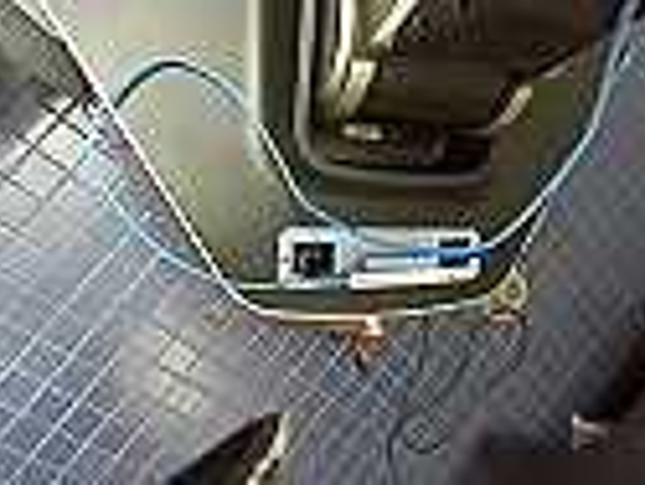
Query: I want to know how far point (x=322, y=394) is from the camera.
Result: roughly 852 mm
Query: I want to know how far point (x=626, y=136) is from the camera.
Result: roughly 1029 mm
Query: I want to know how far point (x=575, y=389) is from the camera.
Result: roughly 1132 mm
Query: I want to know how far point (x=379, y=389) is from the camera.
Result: roughly 899 mm
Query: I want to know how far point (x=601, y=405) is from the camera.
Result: roughly 1184 mm
